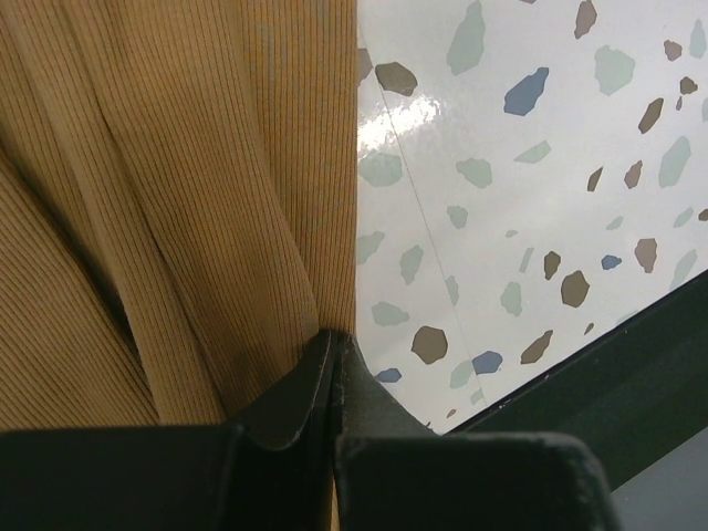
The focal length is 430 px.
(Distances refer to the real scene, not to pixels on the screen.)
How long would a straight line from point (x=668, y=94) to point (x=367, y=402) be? Just about 171 mm.
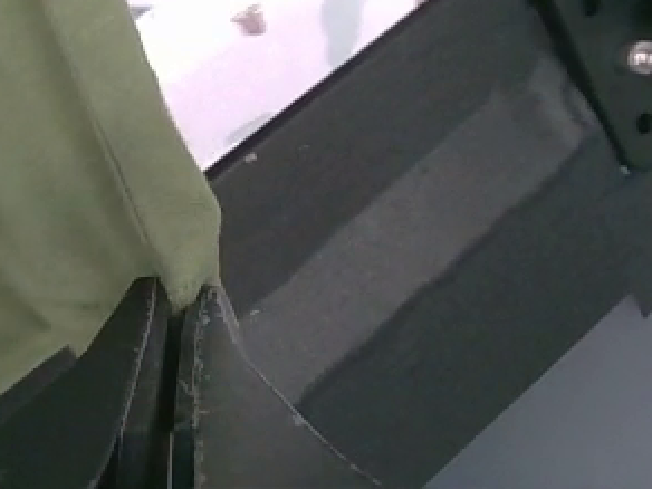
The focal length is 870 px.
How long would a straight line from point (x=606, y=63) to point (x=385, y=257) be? Just about 82 mm.
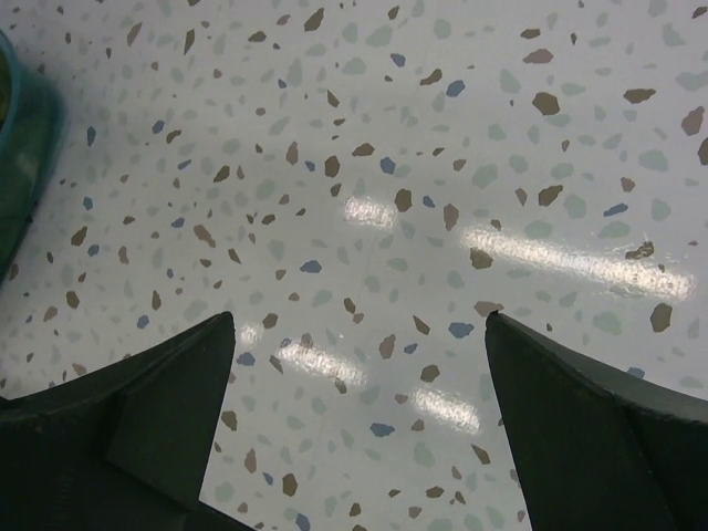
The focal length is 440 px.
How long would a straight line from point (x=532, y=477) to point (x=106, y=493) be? Just about 95 mm.
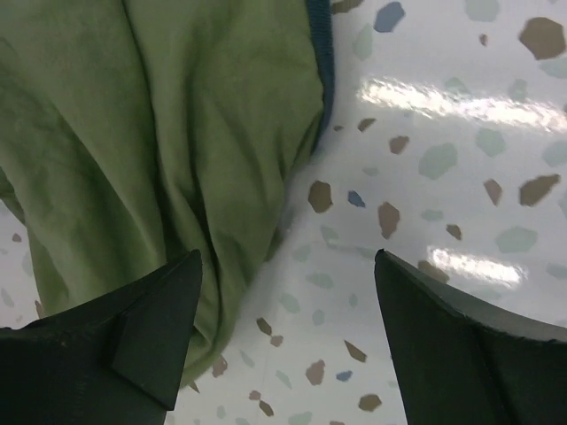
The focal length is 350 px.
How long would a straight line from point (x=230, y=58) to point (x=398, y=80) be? Just about 85 mm.
